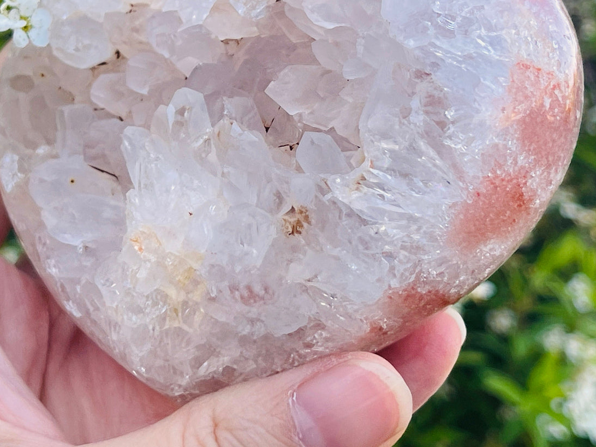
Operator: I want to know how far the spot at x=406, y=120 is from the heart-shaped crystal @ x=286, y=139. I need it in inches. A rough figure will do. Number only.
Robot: 1
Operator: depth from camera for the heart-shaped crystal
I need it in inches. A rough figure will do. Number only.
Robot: 7
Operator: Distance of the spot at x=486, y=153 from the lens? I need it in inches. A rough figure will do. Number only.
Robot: 6
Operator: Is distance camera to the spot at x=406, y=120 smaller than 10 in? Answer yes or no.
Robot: yes
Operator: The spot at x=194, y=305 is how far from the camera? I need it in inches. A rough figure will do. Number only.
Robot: 7
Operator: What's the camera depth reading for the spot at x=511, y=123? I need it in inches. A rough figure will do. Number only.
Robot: 6
